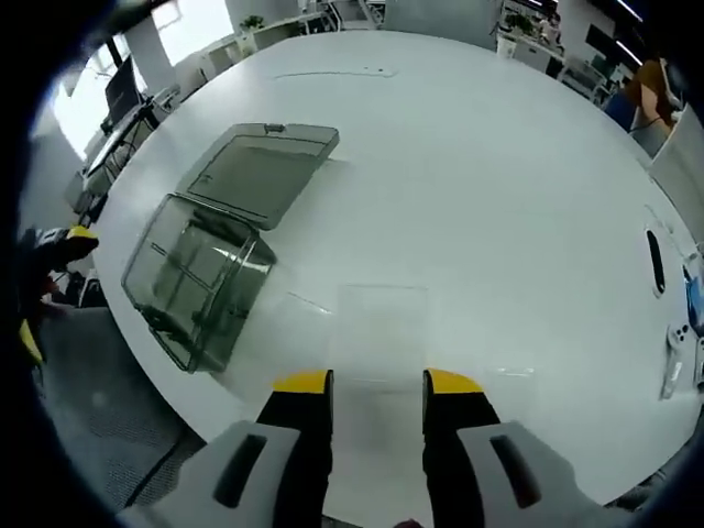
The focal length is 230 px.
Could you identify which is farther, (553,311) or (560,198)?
(560,198)

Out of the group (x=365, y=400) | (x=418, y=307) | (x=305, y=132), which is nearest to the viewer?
(x=365, y=400)

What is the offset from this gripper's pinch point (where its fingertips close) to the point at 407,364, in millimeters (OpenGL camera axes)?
(15, -12, -23)

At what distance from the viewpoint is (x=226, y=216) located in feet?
0.52

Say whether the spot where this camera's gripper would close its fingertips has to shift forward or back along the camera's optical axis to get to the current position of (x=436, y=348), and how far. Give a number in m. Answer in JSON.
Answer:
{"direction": "forward", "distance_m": 0.026}

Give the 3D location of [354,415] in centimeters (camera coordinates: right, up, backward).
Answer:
(-1.1, -10.3, -13.9)

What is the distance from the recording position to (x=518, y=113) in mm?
274

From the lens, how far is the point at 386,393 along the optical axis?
0.473 ft

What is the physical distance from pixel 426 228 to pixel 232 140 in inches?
10.08

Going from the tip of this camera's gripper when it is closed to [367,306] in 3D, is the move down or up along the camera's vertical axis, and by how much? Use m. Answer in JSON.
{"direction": "up", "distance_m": 0.027}

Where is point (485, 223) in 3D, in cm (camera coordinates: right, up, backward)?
(10.5, 4.0, -19.0)

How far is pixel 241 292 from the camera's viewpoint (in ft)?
0.49

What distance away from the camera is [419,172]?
215mm

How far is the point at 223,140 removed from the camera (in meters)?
0.21

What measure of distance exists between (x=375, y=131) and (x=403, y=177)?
0.284 ft

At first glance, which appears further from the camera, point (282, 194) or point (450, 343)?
point (282, 194)

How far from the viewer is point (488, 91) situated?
0.997 ft

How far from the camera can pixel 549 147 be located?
0.785ft

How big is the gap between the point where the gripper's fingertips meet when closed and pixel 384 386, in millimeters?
33

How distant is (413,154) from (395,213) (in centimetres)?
8.4

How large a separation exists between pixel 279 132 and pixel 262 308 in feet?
0.60

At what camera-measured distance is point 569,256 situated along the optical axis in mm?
173

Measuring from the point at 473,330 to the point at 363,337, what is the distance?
8.2cm

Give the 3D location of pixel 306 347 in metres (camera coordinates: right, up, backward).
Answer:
(-0.047, -0.058, -0.159)

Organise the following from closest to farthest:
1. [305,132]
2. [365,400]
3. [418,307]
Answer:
[365,400] → [418,307] → [305,132]

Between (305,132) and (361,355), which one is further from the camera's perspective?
(305,132)

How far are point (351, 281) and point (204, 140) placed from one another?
385 mm
